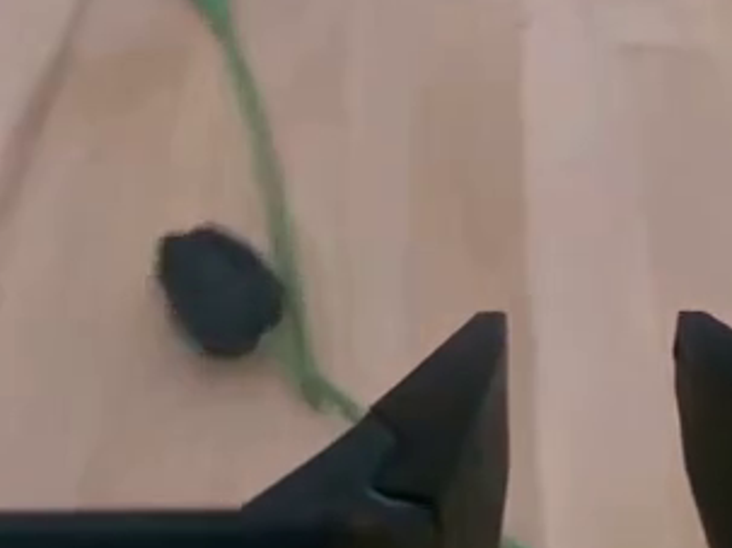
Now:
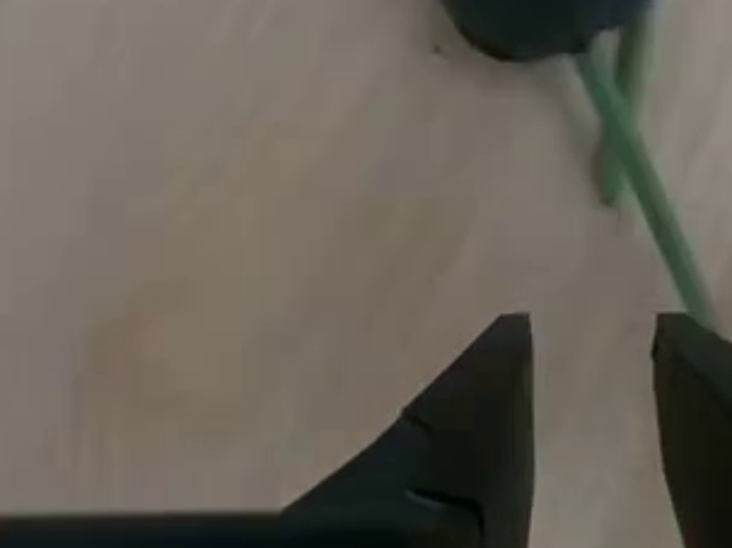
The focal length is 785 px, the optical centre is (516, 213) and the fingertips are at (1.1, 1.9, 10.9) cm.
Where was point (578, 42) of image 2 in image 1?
[257, 337]
